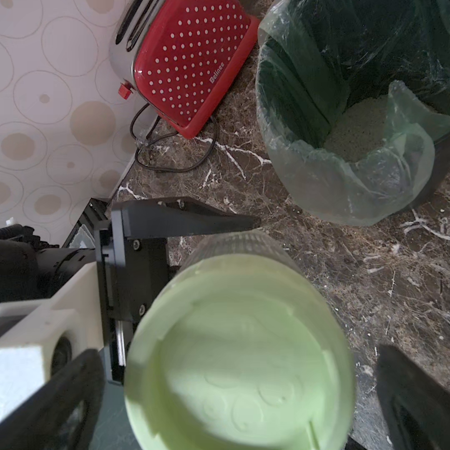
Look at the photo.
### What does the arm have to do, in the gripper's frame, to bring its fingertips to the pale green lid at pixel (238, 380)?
Left: 0.1 cm, then down: 0.6 cm, then back: 0.2 cm

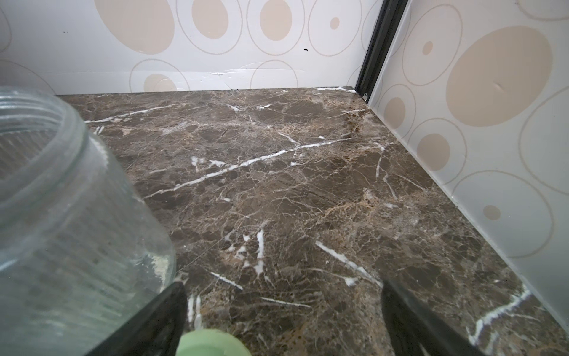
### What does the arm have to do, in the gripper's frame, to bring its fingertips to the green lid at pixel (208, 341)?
Left: 5.0 cm, then down: 6.0 cm, then forward: 0.8 cm

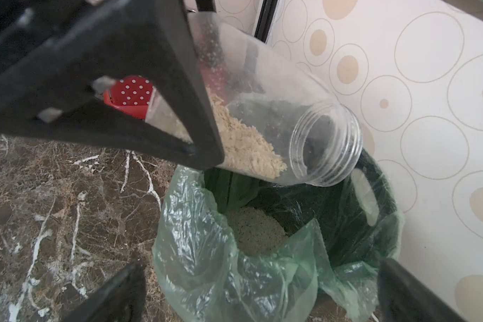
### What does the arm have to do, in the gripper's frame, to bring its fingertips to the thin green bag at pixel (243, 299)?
Left: 1.0 cm, then down: 4.9 cm, then forward: 1.9 cm

